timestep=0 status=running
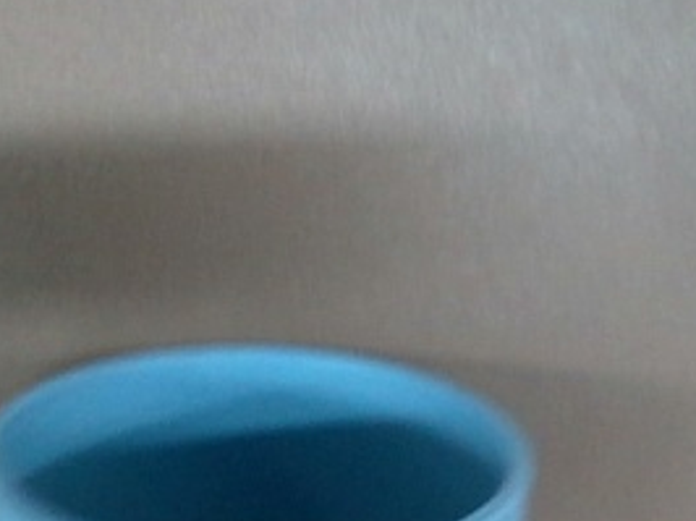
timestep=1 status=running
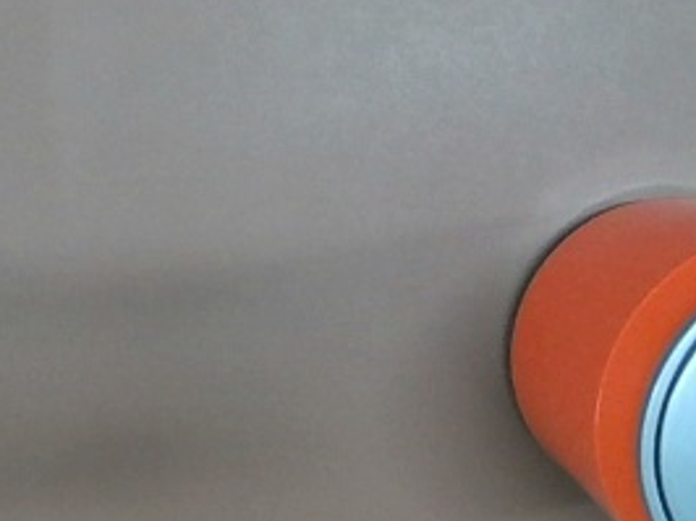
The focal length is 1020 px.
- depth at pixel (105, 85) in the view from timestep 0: 15.6 cm
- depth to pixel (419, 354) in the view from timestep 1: 61.8 cm
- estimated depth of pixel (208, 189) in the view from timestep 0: 15.9 cm
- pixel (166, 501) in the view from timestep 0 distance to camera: 16.4 cm
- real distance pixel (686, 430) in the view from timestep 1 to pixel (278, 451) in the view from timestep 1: 26.8 cm
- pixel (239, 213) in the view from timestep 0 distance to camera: 16.0 cm
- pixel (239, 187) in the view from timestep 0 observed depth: 15.9 cm
